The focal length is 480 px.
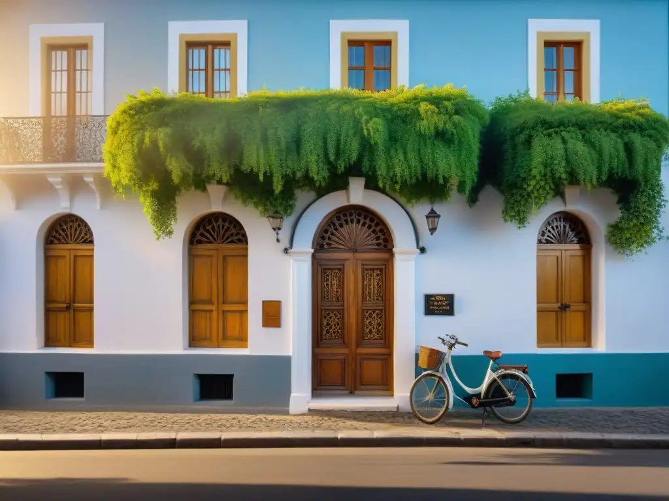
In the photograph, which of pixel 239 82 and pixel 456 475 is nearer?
pixel 456 475

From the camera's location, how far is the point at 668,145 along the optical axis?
25.1 ft

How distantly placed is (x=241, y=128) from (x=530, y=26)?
5712 mm

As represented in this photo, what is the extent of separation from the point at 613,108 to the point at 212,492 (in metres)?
8.04

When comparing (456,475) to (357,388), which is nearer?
(456,475)

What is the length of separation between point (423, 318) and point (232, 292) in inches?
134

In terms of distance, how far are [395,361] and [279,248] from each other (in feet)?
9.11

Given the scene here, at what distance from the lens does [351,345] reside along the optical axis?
329 inches

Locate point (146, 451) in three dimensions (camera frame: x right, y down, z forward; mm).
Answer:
(-2601, 2772, 6574)

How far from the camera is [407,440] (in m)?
6.68

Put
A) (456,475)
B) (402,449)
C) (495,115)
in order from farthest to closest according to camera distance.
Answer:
(495,115), (402,449), (456,475)

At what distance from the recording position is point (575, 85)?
9.02 metres

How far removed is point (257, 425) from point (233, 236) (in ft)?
10.7

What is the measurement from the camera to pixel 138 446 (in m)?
6.70

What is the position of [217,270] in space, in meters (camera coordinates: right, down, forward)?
(-2.08, 0.36, 8.52)

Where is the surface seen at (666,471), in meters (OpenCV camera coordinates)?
(3.91, 2.61, 5.60)

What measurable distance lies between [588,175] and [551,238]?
1.55 metres

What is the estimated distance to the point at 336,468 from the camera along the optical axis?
18.8 ft

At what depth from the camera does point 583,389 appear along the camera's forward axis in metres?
8.47

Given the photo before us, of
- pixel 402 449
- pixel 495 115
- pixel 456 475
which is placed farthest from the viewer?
pixel 495 115

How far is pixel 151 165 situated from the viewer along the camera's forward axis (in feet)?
24.6

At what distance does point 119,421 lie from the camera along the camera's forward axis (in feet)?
24.8

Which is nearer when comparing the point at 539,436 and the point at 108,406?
the point at 539,436
